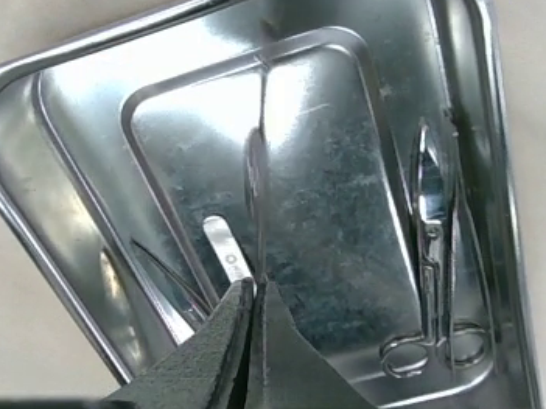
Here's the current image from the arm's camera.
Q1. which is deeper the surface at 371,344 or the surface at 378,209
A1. The surface at 371,344 is further away.

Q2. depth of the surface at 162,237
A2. It's roughly 255 mm from the lens.

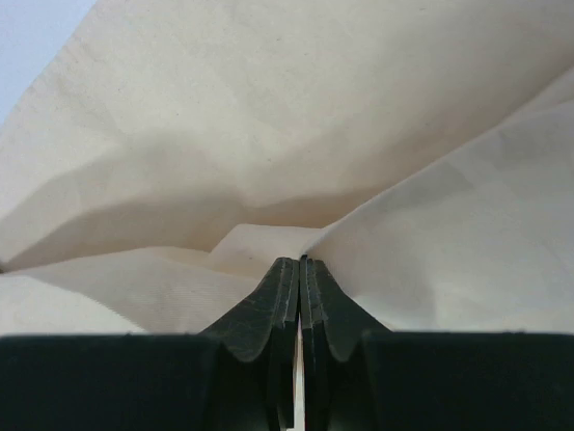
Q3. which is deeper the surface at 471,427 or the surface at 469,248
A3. The surface at 469,248 is further away.

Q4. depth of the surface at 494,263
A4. It's roughly 210 mm from the lens.

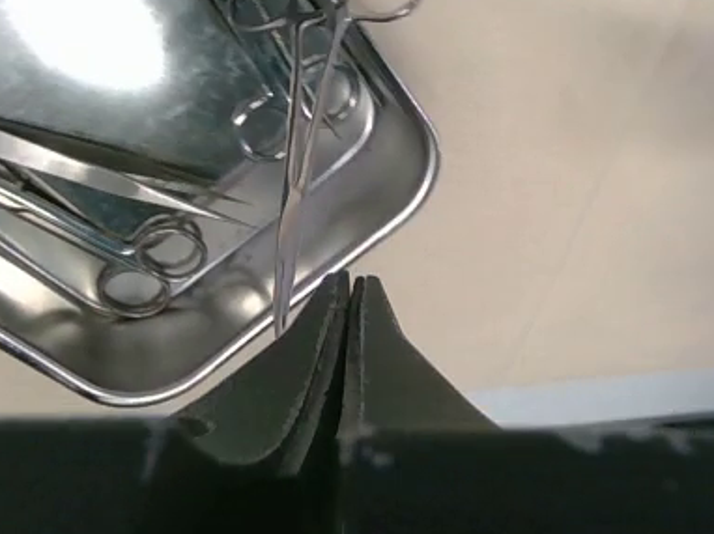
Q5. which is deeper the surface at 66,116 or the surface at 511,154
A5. The surface at 511,154 is further away.

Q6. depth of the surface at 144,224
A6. It's roughly 287 mm from the lens.

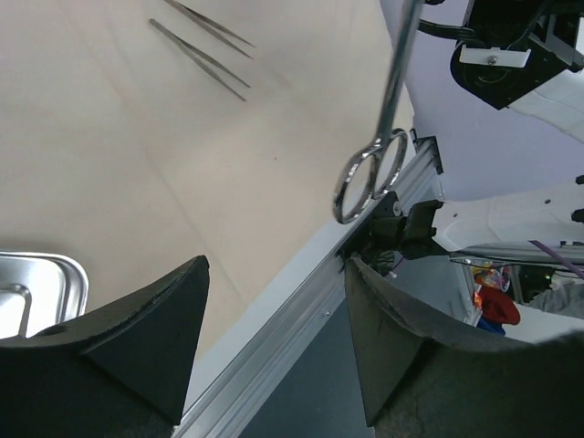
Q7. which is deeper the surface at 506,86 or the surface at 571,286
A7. The surface at 571,286 is further away.

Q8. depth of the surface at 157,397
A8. It's roughly 92 mm from the lens.

